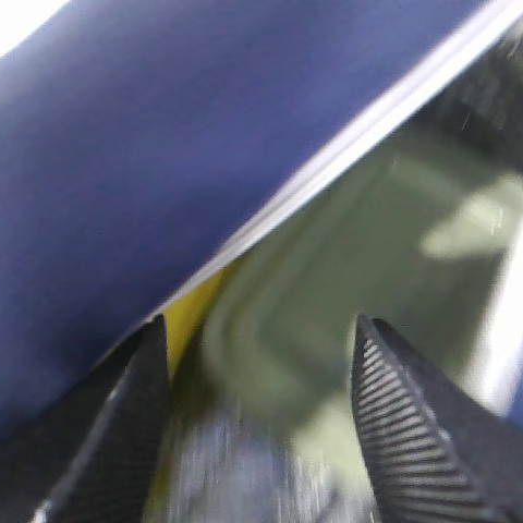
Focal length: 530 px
Input: Follow the gripper's pointing line: does it get within 4.8 cm of the lunch box at pixel (327,316)? Answer in JSON.
Output: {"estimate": false}
Input: Ignoring left-right and up-down, how far ahead of the fingers along the gripper's axis is the lunch box at pixel (327,316) (centimeters)? Answer in JSON.
Output: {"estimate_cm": 11.4}
